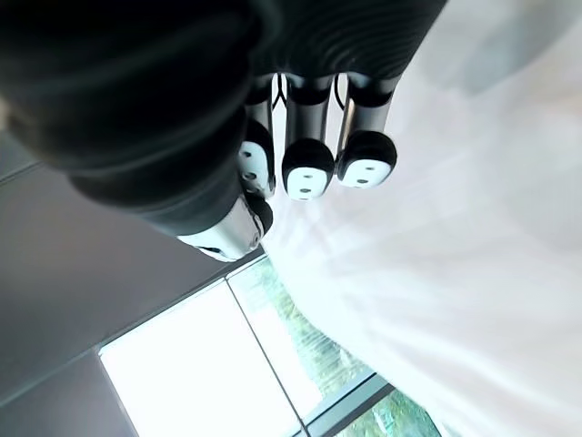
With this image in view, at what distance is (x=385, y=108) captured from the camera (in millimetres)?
101

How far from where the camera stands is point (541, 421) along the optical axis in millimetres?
204

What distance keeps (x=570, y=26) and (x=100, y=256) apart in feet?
6.352

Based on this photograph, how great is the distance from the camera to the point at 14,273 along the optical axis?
56.74 inches

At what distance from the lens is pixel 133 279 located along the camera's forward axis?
1684 mm

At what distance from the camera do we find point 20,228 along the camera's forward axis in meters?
1.454

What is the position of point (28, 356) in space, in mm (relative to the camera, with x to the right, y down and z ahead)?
(-1386, 690, 1466)

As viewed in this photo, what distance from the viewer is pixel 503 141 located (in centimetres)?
13.7

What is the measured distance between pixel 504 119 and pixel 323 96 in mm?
98

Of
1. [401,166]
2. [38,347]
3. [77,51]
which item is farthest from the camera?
[38,347]

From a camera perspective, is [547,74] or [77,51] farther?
[547,74]

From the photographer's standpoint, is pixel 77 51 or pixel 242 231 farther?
pixel 242 231

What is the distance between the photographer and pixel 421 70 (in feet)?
0.507

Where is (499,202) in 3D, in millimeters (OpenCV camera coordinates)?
(121, -15, 153)

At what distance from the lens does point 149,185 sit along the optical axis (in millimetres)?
60

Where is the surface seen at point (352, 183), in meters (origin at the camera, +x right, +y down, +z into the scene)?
(0.029, -0.019, 0.116)

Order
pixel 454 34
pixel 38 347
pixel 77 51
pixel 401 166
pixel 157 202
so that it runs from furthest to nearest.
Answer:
pixel 38 347 → pixel 401 166 → pixel 454 34 → pixel 157 202 → pixel 77 51

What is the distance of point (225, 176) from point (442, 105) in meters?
0.144

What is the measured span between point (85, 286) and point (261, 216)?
73.67 inches

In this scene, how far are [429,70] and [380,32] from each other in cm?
11.4

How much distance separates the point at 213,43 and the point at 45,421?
7.310 feet

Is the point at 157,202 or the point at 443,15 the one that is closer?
the point at 157,202

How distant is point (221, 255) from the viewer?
111 mm
